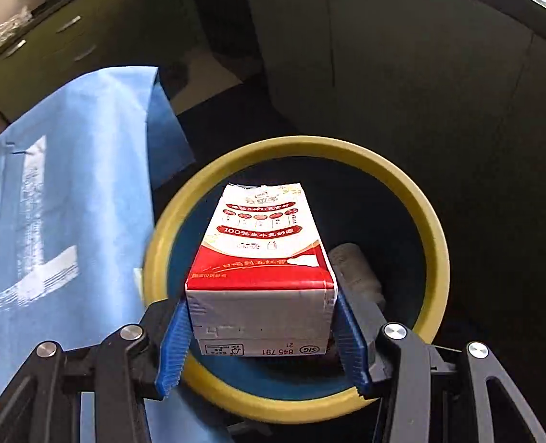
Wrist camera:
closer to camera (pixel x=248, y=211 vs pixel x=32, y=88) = Pixel x=248, y=211
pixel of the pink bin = No pink bin in this image
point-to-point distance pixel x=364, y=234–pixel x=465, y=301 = 23.0 inches
